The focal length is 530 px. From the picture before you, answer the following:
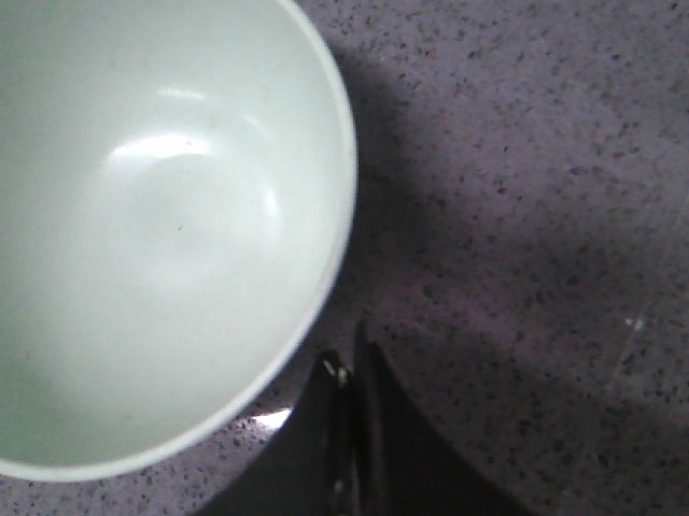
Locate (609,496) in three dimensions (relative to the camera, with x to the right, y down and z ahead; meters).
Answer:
(0.073, 0.068, 0.144)

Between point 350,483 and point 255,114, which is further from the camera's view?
point 255,114

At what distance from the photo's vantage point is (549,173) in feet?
0.539

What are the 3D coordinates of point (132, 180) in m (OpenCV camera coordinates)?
(-0.069, -0.022, 0.178)

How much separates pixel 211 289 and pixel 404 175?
0.072 metres

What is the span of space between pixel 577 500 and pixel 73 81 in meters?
0.188

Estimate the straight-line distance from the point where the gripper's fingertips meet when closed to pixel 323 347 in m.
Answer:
0.049

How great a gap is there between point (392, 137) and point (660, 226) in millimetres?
84

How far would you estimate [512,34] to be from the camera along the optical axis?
0.576ft

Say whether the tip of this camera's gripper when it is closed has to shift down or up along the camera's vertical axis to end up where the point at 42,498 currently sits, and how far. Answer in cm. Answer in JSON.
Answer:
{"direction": "down", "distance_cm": 4.8}

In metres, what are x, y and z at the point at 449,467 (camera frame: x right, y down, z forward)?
(0.014, 0.029, 0.071)

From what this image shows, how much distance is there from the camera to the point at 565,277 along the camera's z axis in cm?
15.7

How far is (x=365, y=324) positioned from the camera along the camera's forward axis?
0.163m

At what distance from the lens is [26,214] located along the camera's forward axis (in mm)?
167

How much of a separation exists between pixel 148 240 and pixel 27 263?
0.117 feet

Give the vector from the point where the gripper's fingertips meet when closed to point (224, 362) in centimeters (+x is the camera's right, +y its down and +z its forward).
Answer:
(-3.6, 0.1, 3.4)

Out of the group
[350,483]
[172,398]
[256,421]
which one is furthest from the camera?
[256,421]

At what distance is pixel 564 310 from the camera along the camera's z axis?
0.510ft

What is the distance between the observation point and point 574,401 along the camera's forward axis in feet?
0.493

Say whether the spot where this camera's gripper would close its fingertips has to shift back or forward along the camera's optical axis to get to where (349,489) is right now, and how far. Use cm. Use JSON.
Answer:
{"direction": "back", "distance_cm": 2.4}

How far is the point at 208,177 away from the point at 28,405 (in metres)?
0.083

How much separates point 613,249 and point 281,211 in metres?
0.100

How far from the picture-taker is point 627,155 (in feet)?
0.531

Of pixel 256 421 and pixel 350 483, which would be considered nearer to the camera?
pixel 350 483

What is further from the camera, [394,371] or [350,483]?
[394,371]

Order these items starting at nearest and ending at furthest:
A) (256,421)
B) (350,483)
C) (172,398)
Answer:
(350,483) → (172,398) → (256,421)

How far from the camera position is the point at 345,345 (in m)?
0.164
